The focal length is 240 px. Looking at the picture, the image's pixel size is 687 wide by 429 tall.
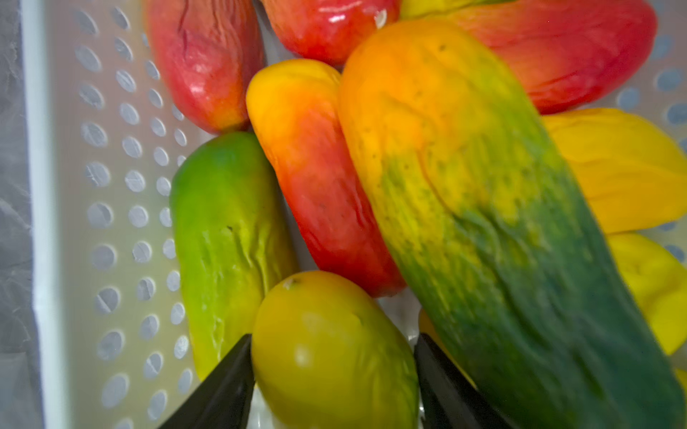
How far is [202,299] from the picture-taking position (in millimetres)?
103

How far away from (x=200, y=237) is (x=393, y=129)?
0.298 ft

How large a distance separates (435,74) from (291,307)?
75 millimetres

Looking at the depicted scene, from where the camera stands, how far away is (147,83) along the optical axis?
121 millimetres

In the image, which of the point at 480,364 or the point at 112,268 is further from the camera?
the point at 112,268

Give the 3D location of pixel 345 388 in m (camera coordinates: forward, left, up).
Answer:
(0.067, -0.002, -0.047)

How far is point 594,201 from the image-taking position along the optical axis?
0.277 ft

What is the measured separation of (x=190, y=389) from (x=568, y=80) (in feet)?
0.66

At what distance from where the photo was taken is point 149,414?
9.7cm

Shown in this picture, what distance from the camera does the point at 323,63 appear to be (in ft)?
0.37

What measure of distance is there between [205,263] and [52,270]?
4.5cm

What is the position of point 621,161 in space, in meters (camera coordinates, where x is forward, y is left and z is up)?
(0.085, -0.101, 0.016)

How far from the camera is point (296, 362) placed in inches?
2.69

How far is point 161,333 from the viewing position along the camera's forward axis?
0.355 feet

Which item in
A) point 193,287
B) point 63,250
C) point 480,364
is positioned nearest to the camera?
point 480,364

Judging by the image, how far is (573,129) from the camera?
8.9 centimetres

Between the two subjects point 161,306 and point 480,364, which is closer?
point 480,364

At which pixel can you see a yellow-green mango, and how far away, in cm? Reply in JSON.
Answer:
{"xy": [326, 370], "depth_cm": 6.8}
